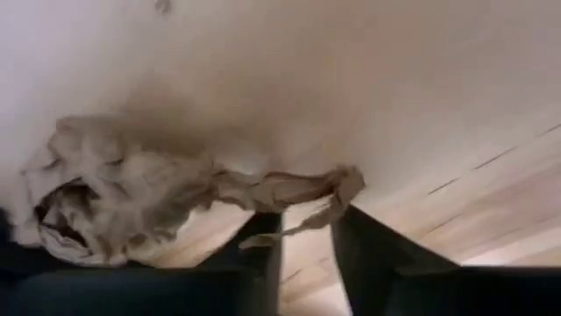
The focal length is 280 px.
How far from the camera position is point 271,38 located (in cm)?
7.0

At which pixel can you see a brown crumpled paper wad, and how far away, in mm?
(131,193), 93 mm

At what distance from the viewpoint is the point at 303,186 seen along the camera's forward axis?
0.101 meters

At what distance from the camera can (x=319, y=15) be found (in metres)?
0.068

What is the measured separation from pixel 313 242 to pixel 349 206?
0.044 m

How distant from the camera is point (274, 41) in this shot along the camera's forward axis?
7.1cm

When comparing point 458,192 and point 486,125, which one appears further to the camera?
point 458,192

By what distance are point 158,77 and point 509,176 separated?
0.126m

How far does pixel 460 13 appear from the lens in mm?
68

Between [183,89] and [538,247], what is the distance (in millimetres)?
177

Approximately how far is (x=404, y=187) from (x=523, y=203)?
0.054 metres

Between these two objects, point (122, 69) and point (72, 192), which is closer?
point (122, 69)

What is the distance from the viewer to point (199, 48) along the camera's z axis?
0.234ft

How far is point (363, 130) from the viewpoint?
90mm

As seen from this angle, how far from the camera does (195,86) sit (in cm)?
7.8

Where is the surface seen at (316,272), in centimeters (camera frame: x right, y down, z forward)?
(1.8, 6.0, 15.2)

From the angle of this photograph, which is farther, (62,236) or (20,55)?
(62,236)

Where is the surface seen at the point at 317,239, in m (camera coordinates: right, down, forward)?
(0.016, 0.036, 0.129)
